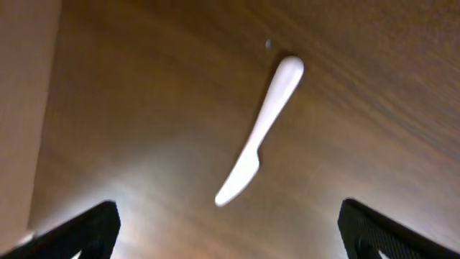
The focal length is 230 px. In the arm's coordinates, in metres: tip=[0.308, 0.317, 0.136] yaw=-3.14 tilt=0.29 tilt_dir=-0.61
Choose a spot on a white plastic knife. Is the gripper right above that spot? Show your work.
White plastic knife: at (260, 129)
Where the gripper would land: (264, 124)
Error right in the image: about -0.003 m
Error up in the image: about -0.006 m
Image right, in the arm's axes = (cos(yaw), sin(yaw)) = (cos(-3.14), sin(-3.14)) = (-1.000, -0.002)
Image up, in the arm's axes = (-sin(yaw), cos(yaw)) = (0.002, -1.000)
Move = error right * image right + error up * image up = -0.003 * (-1.000, -0.002) + (-0.006) * (0.002, -1.000) = (0.003, 0.006) m
Target = tip + move = (0.308, 0.317) + (0.003, 0.006) = (0.311, 0.323) m
Distance to move = sqrt(0.003^2 + 0.006^2) = 0.007 m
Lined up (within 0.02 m)? 0.007 < 0.02, so yes
